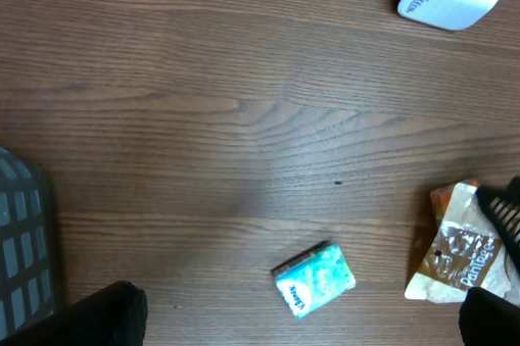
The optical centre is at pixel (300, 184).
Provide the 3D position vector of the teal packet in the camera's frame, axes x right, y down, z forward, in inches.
[0.6, 3.7, 13.4]
